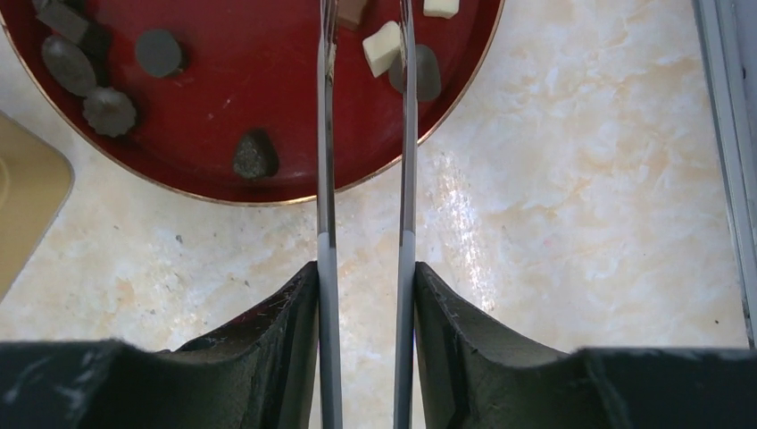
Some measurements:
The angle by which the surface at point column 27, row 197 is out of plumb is 1°.
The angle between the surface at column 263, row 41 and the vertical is 90°.
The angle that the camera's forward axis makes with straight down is 8°.
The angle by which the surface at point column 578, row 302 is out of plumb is 90°.
